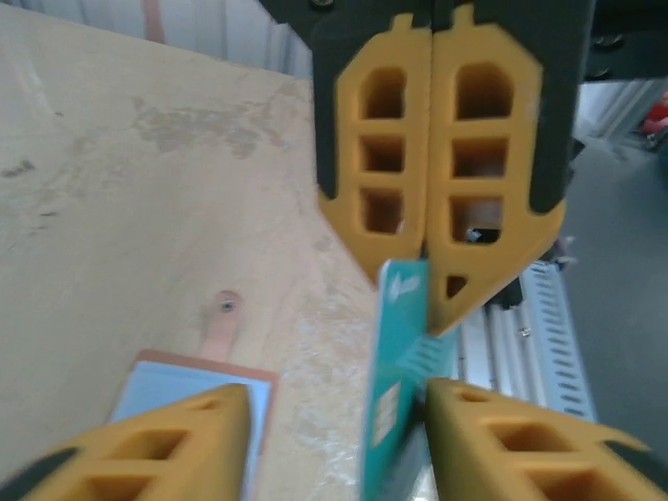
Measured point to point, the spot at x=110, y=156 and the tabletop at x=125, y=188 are 2.2 inches apart.
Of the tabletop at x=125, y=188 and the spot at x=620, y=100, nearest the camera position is the tabletop at x=125, y=188.
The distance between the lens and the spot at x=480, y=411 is 2.9 inches.
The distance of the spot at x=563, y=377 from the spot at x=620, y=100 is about 19.1 inches.
